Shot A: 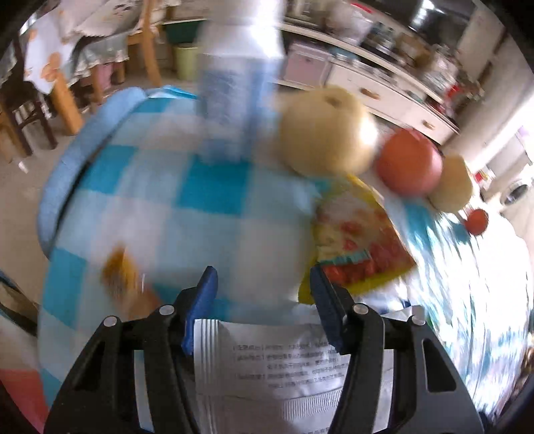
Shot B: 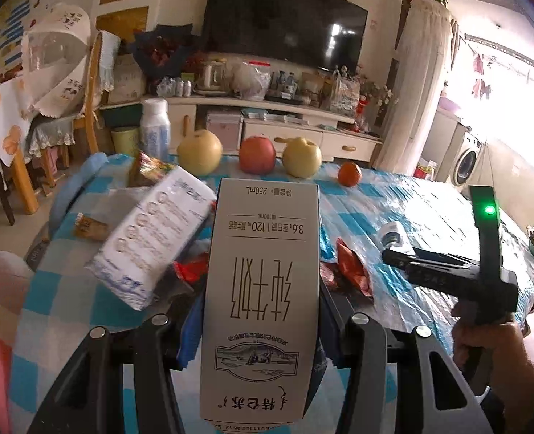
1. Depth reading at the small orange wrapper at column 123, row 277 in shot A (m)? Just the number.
0.111
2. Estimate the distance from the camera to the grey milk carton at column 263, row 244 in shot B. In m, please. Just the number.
0.100
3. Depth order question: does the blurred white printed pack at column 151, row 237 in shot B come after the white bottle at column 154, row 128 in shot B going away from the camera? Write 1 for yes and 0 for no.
0
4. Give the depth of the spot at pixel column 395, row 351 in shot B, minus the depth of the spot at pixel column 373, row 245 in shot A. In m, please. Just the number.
-0.055
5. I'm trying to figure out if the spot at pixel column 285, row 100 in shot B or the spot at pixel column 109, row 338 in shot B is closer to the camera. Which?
spot at pixel column 109, row 338 in shot B
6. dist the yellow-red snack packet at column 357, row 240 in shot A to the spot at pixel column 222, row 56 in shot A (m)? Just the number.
0.136
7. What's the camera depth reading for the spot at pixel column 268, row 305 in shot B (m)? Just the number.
0.091
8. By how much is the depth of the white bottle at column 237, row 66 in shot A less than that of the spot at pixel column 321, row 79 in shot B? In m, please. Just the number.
1.329
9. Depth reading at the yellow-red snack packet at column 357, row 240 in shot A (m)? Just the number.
0.122
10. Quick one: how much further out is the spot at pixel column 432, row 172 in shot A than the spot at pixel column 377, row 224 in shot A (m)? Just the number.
0.038
